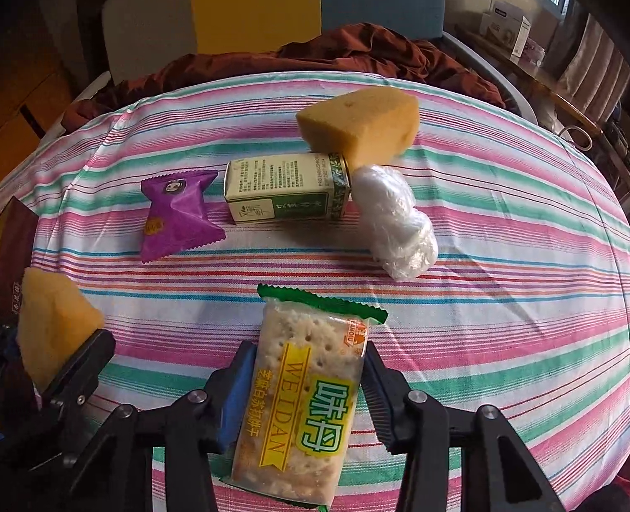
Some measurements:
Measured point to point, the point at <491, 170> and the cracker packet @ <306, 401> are 25.0 cm apart.
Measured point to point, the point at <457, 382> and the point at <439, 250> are 8.5 cm apart.
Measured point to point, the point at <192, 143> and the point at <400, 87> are 24.3 cm apart.
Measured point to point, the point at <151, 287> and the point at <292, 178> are 11.2 cm apart.
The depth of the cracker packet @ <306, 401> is 9.2 cm.
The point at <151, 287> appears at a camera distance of 14.0 cm.
